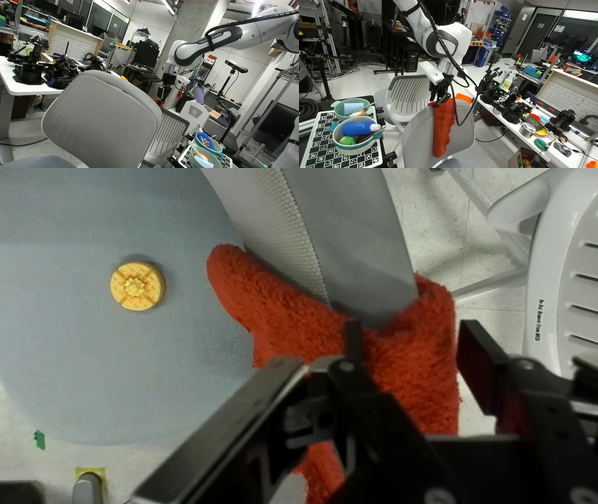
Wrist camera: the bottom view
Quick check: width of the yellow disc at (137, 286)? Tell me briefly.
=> It's about 75 millimeters across.
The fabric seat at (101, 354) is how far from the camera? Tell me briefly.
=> 627 millimeters or so.
